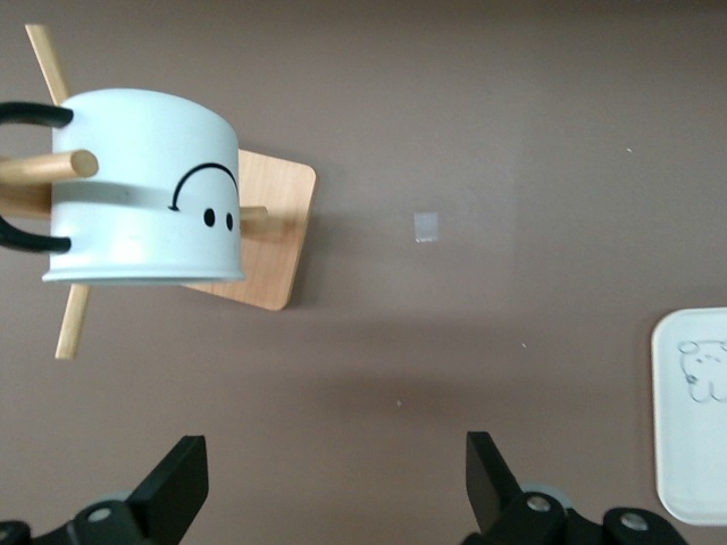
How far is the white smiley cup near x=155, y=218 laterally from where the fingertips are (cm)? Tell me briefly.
Best guess: 8.4 cm left.
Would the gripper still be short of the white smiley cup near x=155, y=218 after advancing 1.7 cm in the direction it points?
Yes.
